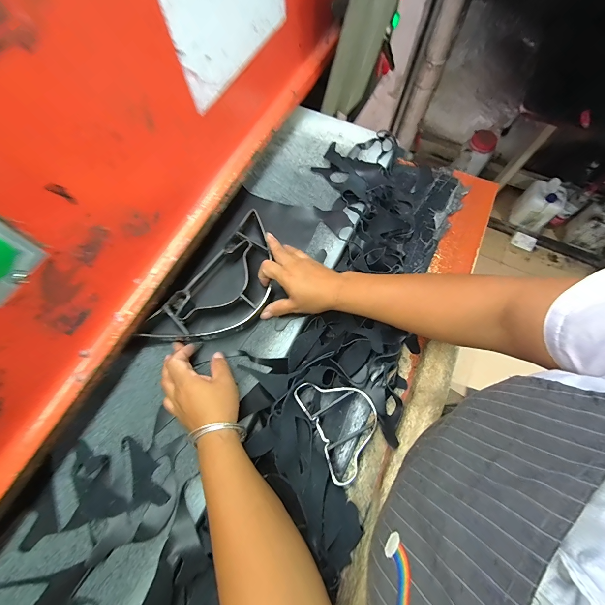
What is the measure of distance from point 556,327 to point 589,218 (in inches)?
78.41

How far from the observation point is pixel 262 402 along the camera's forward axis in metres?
0.412

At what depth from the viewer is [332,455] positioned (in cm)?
40.5

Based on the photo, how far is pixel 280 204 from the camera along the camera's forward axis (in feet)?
1.779

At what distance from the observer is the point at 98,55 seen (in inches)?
9.68

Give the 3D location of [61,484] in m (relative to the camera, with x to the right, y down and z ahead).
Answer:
(-0.305, 0.230, 0.370)

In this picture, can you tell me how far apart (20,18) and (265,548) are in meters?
0.457

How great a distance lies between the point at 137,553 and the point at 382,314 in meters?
0.417

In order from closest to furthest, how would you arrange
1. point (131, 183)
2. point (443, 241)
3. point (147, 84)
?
point (147, 84)
point (131, 183)
point (443, 241)

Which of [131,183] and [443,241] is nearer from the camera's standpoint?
[131,183]

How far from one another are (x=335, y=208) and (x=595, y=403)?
1.438 feet

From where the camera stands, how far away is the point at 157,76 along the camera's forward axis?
303mm

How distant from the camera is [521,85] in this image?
1.477m

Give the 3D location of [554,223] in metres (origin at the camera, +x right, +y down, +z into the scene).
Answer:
(1.510, -0.477, 1.758)

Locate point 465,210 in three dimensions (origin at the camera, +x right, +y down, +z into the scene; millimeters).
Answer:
(307, -173, 552)

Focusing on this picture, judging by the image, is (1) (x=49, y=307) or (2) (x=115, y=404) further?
(2) (x=115, y=404)

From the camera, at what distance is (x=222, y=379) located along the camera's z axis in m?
0.374

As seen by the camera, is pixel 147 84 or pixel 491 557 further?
pixel 147 84

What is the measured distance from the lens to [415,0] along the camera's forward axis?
1.231 meters

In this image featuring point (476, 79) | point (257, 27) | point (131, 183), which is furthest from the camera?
point (476, 79)

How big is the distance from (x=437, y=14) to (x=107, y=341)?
1794mm

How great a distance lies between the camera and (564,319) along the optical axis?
0.249 meters

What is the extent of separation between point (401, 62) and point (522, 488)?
1860 mm
